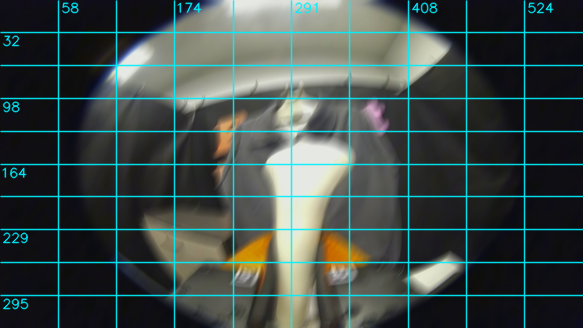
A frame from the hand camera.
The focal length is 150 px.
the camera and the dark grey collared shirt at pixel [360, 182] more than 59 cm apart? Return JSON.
{"estimate": false}
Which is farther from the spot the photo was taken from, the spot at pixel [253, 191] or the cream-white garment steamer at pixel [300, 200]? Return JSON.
{"estimate": "spot at pixel [253, 191]"}
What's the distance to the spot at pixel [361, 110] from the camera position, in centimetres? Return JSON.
{"estimate_cm": 36.7}
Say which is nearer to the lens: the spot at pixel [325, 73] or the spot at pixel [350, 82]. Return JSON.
{"estimate": "spot at pixel [350, 82]"}
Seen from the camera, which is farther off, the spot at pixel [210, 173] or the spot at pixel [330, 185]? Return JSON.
{"estimate": "spot at pixel [210, 173]"}
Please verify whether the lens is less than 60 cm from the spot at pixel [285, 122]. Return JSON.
{"estimate": true}
